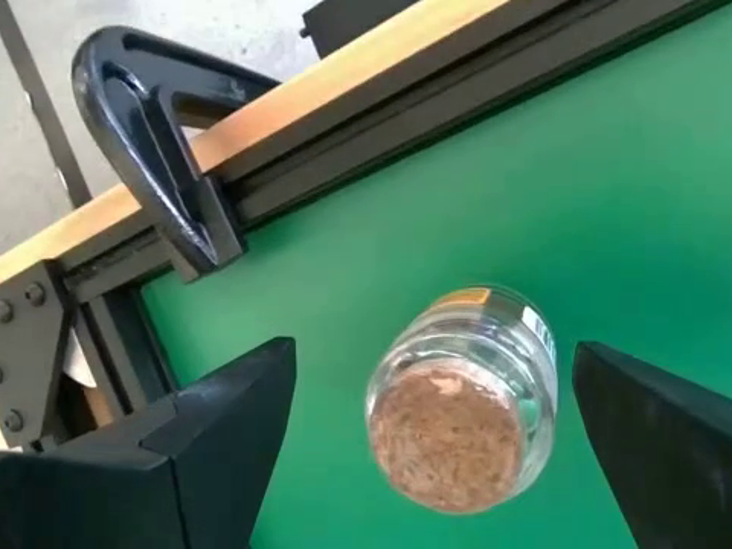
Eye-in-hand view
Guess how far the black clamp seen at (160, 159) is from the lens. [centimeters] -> It's about 14.9 centimeters away.
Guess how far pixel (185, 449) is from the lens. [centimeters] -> It's about 6.5 centimeters away.
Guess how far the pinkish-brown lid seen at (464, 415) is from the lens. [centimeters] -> It's about 9.1 centimeters away.
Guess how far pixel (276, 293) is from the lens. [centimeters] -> It's about 17.0 centimeters away.
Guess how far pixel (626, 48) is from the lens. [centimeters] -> It's about 11.9 centimeters away.
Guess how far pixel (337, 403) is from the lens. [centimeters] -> It's about 16.9 centimeters away.
